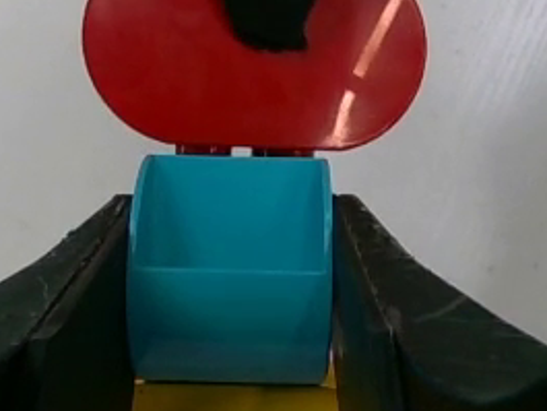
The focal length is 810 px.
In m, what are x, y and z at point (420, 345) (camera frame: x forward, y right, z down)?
(0.081, 0.014, 0.014)

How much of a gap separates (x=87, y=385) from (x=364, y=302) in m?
0.035

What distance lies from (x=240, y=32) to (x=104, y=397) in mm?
65

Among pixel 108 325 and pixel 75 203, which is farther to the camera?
pixel 75 203

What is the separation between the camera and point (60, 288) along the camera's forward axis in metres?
0.099

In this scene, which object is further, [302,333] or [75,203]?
[75,203]

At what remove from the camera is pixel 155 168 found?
0.137 meters

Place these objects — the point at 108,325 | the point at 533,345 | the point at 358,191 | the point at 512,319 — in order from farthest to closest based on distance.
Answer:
the point at 358,191
the point at 512,319
the point at 108,325
the point at 533,345

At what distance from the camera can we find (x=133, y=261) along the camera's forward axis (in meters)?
0.126

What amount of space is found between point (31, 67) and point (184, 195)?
1.349 ft

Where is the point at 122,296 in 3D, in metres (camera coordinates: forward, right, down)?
(0.123, -0.023, 0.013)

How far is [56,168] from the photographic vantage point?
19.32 inches

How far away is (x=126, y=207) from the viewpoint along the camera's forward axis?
0.134 metres

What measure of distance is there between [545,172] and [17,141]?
0.317 m

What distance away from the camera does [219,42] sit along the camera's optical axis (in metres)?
0.141

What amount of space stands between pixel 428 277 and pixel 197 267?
4.2cm

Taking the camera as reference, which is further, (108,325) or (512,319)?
(512,319)

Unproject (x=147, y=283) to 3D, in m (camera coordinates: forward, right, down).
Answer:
(0.126, -0.019, 0.012)

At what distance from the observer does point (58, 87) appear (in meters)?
0.500

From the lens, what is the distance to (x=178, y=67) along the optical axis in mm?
141

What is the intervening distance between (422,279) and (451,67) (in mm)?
321

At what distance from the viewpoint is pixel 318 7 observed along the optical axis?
0.138m

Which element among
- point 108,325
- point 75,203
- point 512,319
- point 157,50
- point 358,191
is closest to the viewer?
point 108,325
